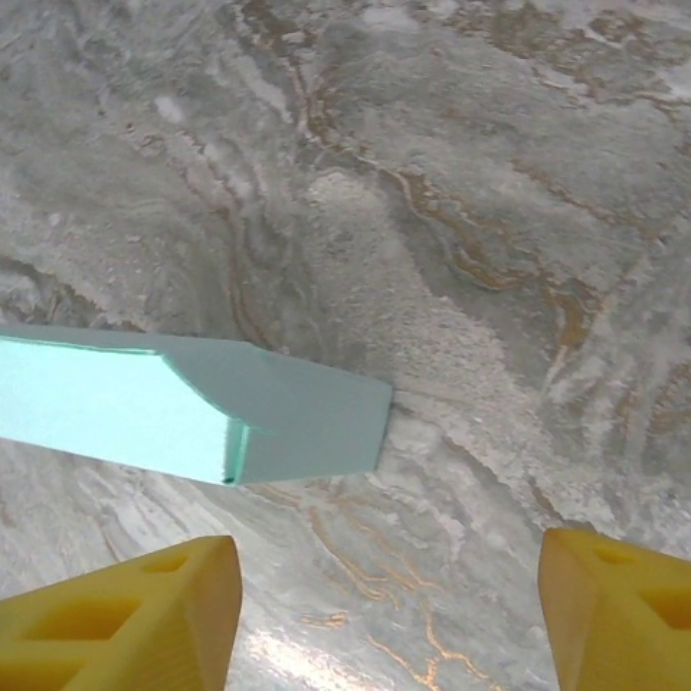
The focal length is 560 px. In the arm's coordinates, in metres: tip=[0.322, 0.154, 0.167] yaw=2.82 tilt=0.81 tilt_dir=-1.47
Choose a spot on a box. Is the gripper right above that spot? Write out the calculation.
Box: pixel (166, 405)
Going straight down, the gripper lands at: (535, 526)
Gap right in the image ≈ -0.095 m
Gap up in the image ≈ 0.040 m
Image right, in the arm's axes = (cos(yaw), sin(yaw)) = (cos(2.82), sin(2.82)) = (-0.949, 0.316)
Image up, in the arm's axes = (-sin(yaw), cos(yaw)) = (-0.316, -0.949)
Move = gap right × image right + gap up × image up = -0.095 × (-0.949, 0.316) + 0.040 × (-0.316, -0.949) = (0.078, -0.068) m
Goal = tip + move = (0.322, 0.154) + (0.078, -0.068) = (0.400, 0.086) m
Distance to move = √(0.078² + (-0.068)²) = 0.103 m
Lined up (within 0.02 m)? 0.103 ≥ 0.02, so no
